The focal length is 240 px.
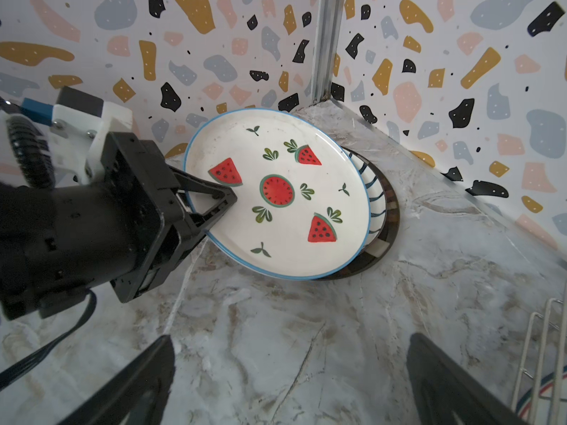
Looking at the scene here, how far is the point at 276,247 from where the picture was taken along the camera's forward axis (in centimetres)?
22.8

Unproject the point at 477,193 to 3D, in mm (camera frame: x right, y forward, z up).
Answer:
(319, 378, 29)

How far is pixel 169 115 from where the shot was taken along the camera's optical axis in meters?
0.422

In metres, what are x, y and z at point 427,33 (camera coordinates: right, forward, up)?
(0.215, 0.344, 0.250)

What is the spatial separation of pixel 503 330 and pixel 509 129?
24.5cm

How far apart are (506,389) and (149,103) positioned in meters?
0.561

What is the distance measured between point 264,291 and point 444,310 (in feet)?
0.649

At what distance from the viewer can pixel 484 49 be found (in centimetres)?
30.0

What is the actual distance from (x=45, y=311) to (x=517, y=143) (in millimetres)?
492

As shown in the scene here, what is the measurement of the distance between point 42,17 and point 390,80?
19.30 inches

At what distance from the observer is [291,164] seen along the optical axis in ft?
0.969

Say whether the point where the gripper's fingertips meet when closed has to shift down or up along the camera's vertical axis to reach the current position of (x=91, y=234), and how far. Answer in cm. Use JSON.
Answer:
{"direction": "up", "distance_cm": 3.9}

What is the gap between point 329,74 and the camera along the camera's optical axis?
523 mm

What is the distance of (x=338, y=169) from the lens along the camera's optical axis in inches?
12.14

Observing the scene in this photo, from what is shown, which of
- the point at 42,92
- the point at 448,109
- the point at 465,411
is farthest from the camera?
the point at 448,109

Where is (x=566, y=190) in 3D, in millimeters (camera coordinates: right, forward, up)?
(361, 289, 26)

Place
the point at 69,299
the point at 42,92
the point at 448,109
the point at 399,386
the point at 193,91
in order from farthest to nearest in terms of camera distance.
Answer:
the point at 193,91 → the point at 448,109 → the point at 42,92 → the point at 399,386 → the point at 69,299

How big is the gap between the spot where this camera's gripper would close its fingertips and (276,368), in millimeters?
153

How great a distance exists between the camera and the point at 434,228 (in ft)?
1.049

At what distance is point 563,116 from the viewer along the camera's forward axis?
26.6cm

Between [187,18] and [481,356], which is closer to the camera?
[481,356]

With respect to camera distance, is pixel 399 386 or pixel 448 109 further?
pixel 448 109

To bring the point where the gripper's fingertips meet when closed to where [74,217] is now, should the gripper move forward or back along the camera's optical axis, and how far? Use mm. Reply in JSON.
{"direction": "forward", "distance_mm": 30}

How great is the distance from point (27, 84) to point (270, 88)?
0.361 m

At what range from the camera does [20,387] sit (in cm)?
21.5

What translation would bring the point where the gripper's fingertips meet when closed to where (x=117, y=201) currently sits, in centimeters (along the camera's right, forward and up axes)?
(-9.9, 4.8, 5.6)

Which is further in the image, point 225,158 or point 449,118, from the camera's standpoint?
point 449,118
